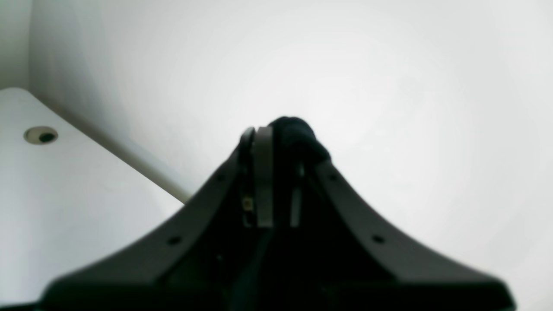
* **the spot at <93, 61> distance from lens:** 65.0 cm
* **estimated depth of the spot at <129, 124>:** 68.3 cm
* **lens-to-spot at <259, 167> distance:** 9.8 cm
* **the spot at <432, 211> depth estimate:** 48.2 cm
